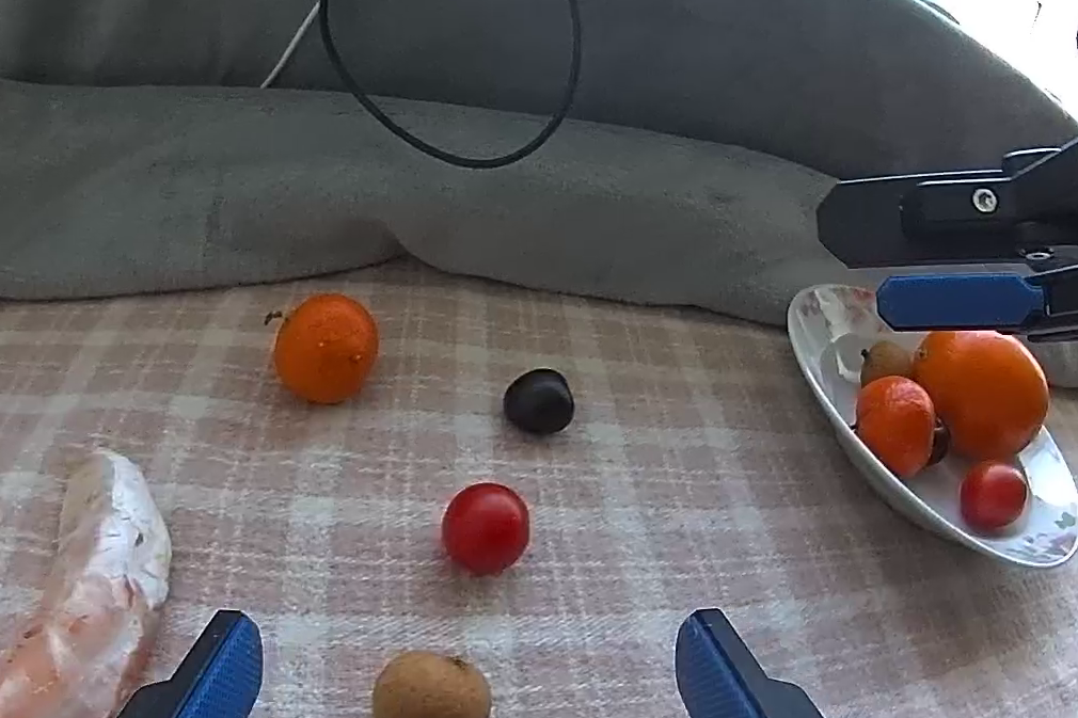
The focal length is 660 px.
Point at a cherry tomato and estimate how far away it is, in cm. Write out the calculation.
Pixel: (485, 526)
Endpoints: (485, 482), (485, 574)
Span in pixels = 574 - 482 = 92 px
Actual span ~ 2.5 cm
Distance = focal length * actual span / span in pixels = 660 * 2.5 / 92 = 17.9 cm
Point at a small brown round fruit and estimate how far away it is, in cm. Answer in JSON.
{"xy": [431, 704], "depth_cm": 13.4}
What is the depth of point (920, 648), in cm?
18.5
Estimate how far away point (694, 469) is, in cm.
22.8
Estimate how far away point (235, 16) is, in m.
0.231
